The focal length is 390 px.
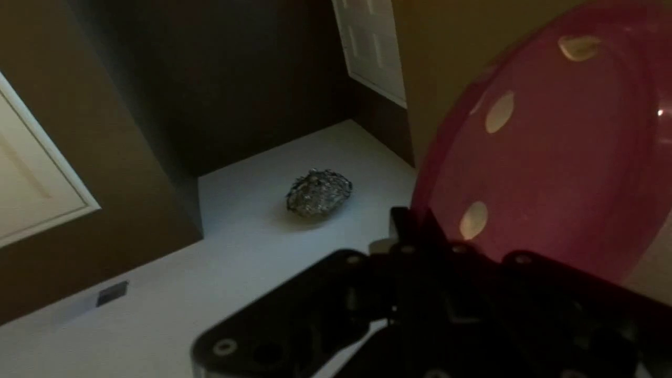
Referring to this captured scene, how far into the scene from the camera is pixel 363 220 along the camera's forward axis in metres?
1.313

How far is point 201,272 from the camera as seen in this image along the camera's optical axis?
4.119 ft

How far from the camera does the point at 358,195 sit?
4.668 feet

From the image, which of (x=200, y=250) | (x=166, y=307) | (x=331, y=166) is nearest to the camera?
(x=166, y=307)

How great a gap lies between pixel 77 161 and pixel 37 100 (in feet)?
0.604

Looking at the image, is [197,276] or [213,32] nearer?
[197,276]

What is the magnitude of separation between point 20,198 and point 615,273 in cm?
136.4

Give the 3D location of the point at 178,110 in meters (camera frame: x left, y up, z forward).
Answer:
(0.625, 0.312, 1.505)

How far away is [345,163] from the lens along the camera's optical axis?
158.9cm

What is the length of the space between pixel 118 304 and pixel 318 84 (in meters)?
1.137

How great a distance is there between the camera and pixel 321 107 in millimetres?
1764

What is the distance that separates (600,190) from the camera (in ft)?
0.714

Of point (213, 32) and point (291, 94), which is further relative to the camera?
point (291, 94)

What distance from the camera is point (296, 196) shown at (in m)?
1.386

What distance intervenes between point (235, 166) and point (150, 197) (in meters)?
0.544

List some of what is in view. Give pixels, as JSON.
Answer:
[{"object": "maroon plate", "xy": [546, 142]}]

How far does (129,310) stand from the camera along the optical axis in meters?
1.185

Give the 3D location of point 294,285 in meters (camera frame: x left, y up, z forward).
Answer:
(0.012, -0.026, 0.106)
